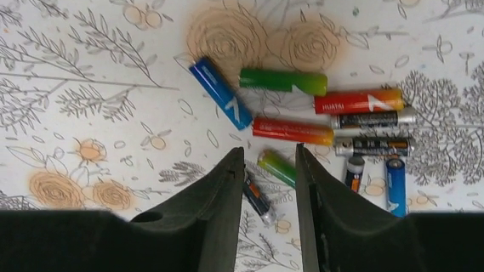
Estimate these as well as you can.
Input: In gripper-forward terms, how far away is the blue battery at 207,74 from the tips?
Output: 3.8 cm.
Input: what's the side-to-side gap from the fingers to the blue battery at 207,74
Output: Close to 3.1 cm to the left.
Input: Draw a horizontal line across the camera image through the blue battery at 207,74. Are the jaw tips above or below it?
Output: The jaw tips appear below the blue battery at 207,74 in the camera image.
